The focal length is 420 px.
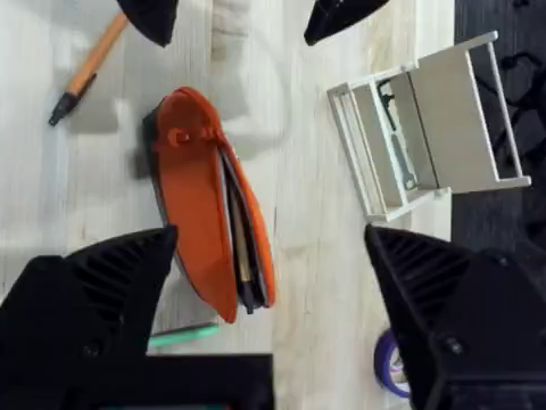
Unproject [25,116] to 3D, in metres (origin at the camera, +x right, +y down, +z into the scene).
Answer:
(-0.226, -0.081, 0.376)

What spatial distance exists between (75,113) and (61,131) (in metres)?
0.022

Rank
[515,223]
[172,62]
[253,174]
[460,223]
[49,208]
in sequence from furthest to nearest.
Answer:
[515,223], [460,223], [253,174], [172,62], [49,208]

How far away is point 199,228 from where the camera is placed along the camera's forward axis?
0.383m

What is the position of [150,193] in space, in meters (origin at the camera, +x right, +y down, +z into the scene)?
(-0.127, -0.012, 0.431)

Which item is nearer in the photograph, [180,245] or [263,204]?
[180,245]

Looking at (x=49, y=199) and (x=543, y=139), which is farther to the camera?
(x=543, y=139)

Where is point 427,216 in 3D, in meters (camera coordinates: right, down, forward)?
(0.233, 0.018, 0.633)

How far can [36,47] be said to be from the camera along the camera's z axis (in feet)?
1.250

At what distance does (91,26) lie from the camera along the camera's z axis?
0.404m

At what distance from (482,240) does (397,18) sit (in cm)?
185.5

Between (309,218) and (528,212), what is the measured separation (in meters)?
2.282

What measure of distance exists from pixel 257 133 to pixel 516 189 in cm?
226.3

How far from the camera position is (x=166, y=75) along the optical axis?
0.441 meters

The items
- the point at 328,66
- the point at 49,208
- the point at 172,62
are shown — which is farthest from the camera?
the point at 328,66

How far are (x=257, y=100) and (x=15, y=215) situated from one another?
280mm

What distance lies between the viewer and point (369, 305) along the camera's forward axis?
22.63 inches

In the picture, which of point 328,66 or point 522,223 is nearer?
point 328,66

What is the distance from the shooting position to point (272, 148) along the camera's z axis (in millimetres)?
503

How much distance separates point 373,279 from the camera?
0.580 m

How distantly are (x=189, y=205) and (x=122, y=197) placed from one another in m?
0.082

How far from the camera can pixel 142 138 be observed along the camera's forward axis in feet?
1.401

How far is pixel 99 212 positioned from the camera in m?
0.407
